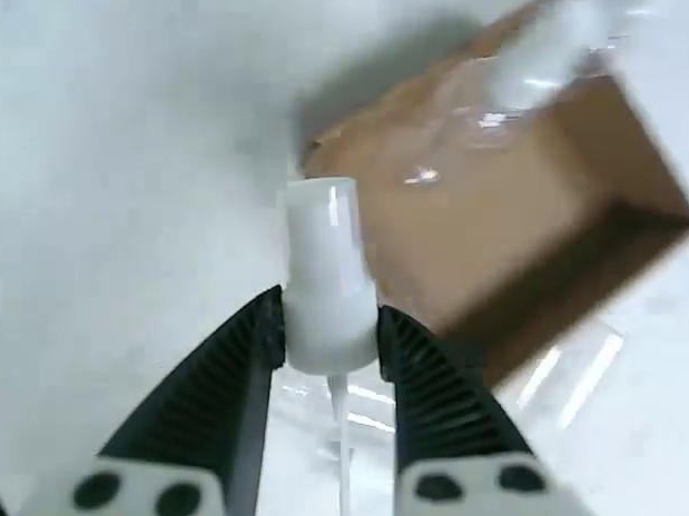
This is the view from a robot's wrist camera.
**Question:** Find the depth of the surface at <385, 131>.
[A] 10.6 inches
[B] 21.9 inches
**Answer:** A

**Question:** As seen in the photo, which lies farther from the camera: the surface at <400, 56> or the surface at <106, 361>?
[A] the surface at <400, 56>
[B] the surface at <106, 361>
**Answer:** A

**Question:** What distance separates the surface at <240, 81> from the camera?
[A] 11.0 inches
[B] 20.0 inches
**Answer:** A

**Question:** Let me know whether the surface at <281, 257> is farther from the camera than 27 inches.
[A] No
[B] Yes
**Answer:** A

**Question:** Length of the straight line joining the surface at <281, 257> and the surface at <74, 120>?
[A] 3.2 inches
[B] 5.0 inches
[C] 7.8 inches
**Answer:** B

**Question:** depth from camera for the surface at <601, 166>
[A] 6.1 inches
[B] 11.8 inches
[C] 22.9 inches
**Answer:** B

**Question:** What's the distance from my viewpoint to the surface at <74, 120>?
[A] 10.3 inches
[B] 1.0 inches
[C] 2.2 inches
[D] 4.7 inches
**Answer:** A

**Question:** I'm wondering how far the surface at <106, 361> is from the surface at <385, 131>.
[A] 7.3 inches
[B] 11.0 inches
[C] 4.9 inches
[D] 16.5 inches
**Answer:** A

